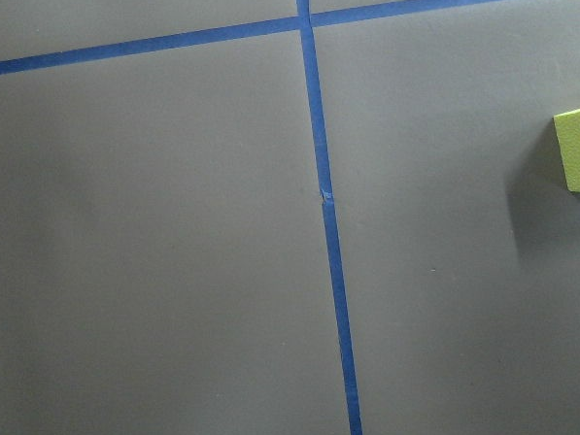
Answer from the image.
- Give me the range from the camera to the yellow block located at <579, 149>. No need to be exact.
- 32 centimetres
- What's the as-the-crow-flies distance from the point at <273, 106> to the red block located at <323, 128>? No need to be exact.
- no red block visible
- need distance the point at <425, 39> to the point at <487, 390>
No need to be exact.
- 28 centimetres
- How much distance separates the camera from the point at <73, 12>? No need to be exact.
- 34 centimetres
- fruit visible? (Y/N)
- N
